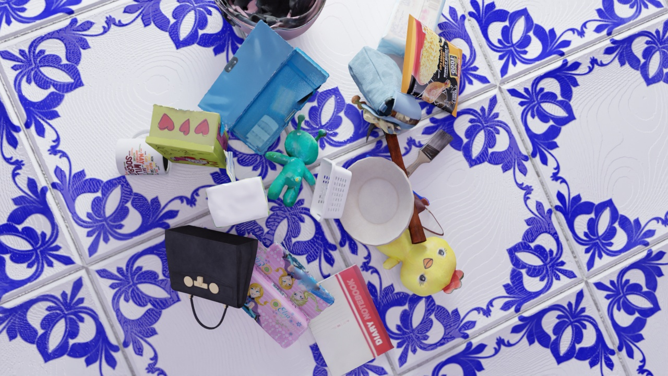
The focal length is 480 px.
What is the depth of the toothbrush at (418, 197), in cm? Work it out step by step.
Opposite edges: (384, 158), (421, 209)
Real size across the view ≈ 14.1 cm
Size in pixels = √((421 − 384)² + (209 − 158)²) = 63 px
Distance from the camera = focal length × real size ÷ size in pixels = 480 × 14.1 ÷ 63 = 107.4 cm
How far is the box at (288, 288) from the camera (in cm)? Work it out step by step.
Opposite edges: (258, 242), (325, 309)
Real size across the view ≈ 19.7 cm
Size in pixels = √((325 − 258)² + (309 − 242)²) = 95 px
Distance from the camera = focal length × real size ÷ size in pixels = 480 × 19.7 ÷ 95 = 99.5 cm
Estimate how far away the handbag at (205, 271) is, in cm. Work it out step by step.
Opposite edges: (209, 228), (209, 330)
Real size across the view ≈ 20.4 cm
Size in pixels = 330 − 228 = 102 px
Distance from the camera = focal length × real size ÷ size in pixels = 480 × 20.4 ÷ 102 = 96.0 cm
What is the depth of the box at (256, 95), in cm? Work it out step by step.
Opposite edges: (301, 49), (233, 135)
Real size across the view ≈ 22.2 cm
Size in pixels = √((301 − 233)² + (135 − 49)²) = 110 px
Distance from the camera = focal length × real size ÷ size in pixels = 480 × 22.2 ÷ 110 = 96.9 cm
